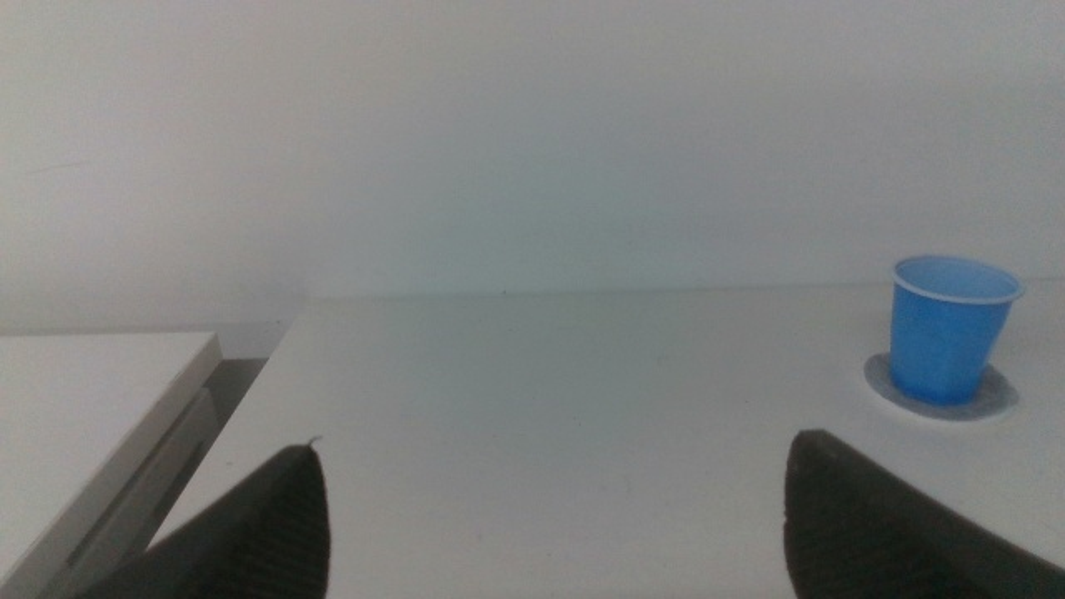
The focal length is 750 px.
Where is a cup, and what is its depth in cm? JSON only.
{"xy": [951, 326], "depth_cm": 44.2}
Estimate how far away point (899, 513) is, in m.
0.088
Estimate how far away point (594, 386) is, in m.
0.506
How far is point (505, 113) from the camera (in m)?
0.584
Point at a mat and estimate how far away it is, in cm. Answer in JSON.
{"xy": [995, 396], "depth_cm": 47.2}
